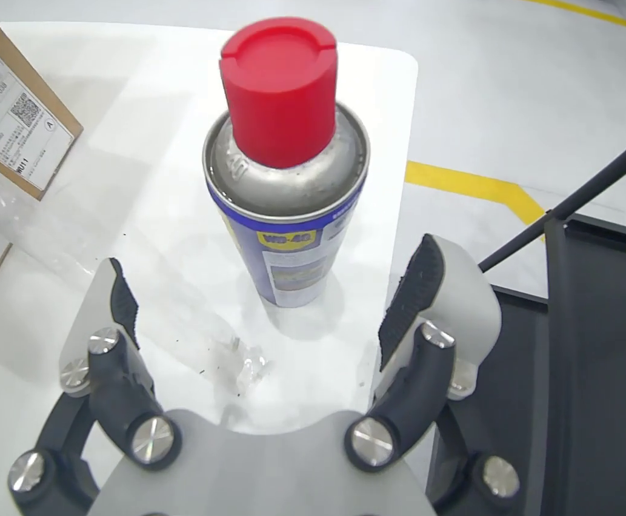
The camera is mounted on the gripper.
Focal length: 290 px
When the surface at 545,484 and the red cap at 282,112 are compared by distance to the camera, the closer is the red cap at 282,112.
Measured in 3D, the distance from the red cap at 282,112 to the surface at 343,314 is 188mm.
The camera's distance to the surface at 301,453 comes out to 58mm.
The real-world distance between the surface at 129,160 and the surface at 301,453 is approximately 335mm.
